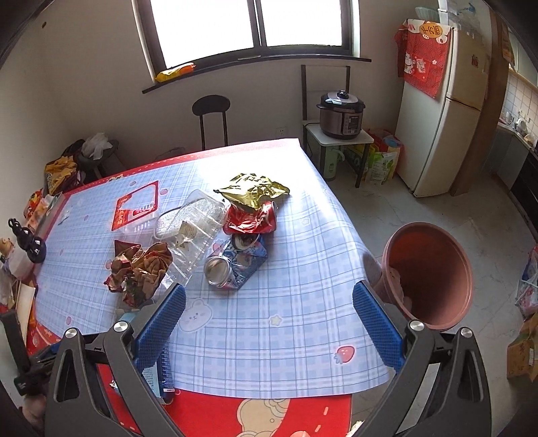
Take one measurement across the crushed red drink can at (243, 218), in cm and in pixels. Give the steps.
Actual size ≈ 8.8 cm
Edge pixels: (226, 219), (275, 217)
Apparent size = √((275 − 226)² + (219 − 217)²) = 49 px
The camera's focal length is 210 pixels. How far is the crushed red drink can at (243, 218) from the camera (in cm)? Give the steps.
Depth = focal length × actual size ÷ apparent size = 210 × 8.8 ÷ 49 = 37.7 cm
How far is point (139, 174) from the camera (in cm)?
62.7
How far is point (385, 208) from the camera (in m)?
1.342
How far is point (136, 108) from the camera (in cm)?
104.8
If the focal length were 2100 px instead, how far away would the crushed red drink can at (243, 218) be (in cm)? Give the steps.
Depth = focal length × actual size ÷ apparent size = 2100 × 8.8 ÷ 49 = 377.1 cm
